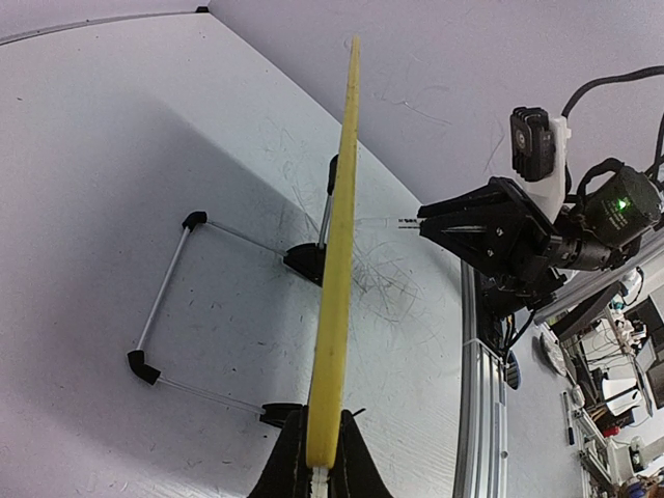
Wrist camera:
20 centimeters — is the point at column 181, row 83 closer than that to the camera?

no

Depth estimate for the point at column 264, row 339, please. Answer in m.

0.283 meters

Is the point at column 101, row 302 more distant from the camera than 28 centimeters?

no

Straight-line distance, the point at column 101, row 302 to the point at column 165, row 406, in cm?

8.3 centimeters

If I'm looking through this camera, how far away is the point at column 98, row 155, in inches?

10.4 inches

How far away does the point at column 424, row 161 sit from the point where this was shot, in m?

0.667 meters

